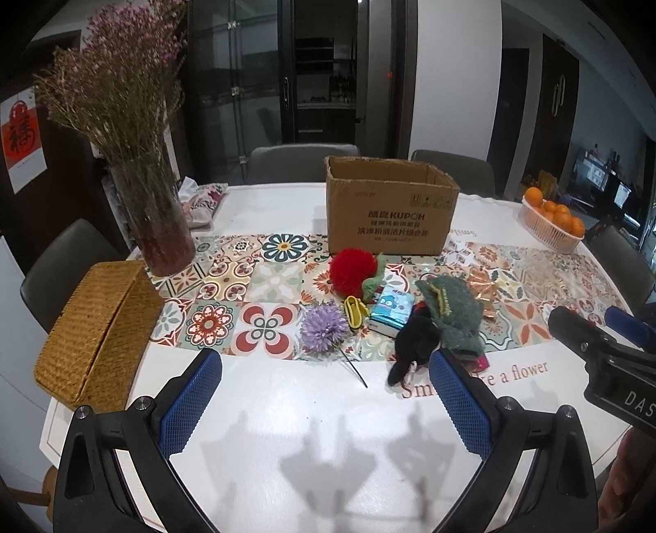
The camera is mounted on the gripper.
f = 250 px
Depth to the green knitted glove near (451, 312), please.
The estimated depth of the green knitted glove near (451, 312) from the camera is 27.8 centimetres.
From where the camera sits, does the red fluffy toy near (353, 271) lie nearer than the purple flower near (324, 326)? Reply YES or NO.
NO.
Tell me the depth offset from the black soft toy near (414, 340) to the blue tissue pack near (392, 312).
The blue tissue pack near (392, 312) sits deeper in the scene than the black soft toy near (414, 340), by 6.7 centimetres.
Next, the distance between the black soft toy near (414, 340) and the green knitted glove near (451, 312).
A straight line from the black soft toy near (414, 340) to the green knitted glove near (451, 312) would be 5.9 centimetres long.
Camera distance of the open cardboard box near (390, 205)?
The photo places the open cardboard box near (390, 205) at a depth of 39.7 centimetres.
